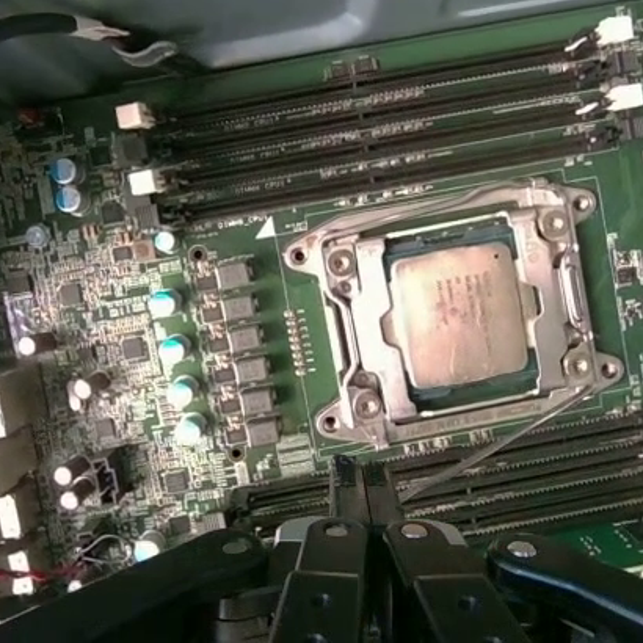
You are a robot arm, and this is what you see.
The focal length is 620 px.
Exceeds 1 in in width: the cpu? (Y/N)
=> Y.
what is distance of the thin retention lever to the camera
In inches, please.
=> 8 in.
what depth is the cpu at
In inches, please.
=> 8 in.
